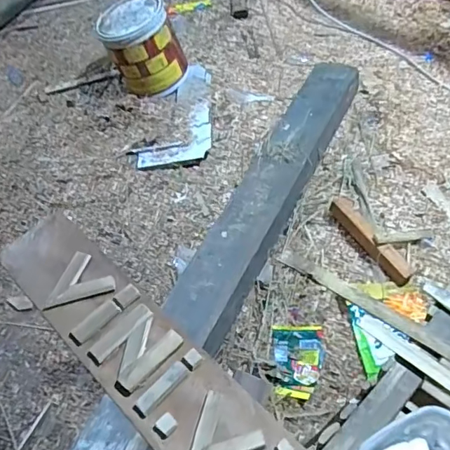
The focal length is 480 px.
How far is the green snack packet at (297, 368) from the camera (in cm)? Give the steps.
Opposite edges: (301, 325), (301, 401)
Real span ≈ 13.1 cm
Span in pixels = 401 − 325 = 76 px
Depth = focal length × real span ÷ span in pixels = 480 × 13.1 ÷ 76 = 82.7 cm
